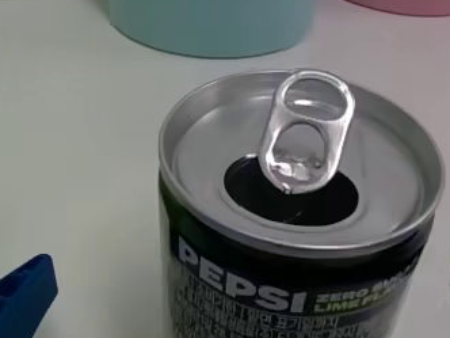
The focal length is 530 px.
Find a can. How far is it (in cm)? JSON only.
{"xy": [288, 240], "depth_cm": 8.1}
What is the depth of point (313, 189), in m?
0.093
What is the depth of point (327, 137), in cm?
10.1
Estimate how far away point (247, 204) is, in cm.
9.1
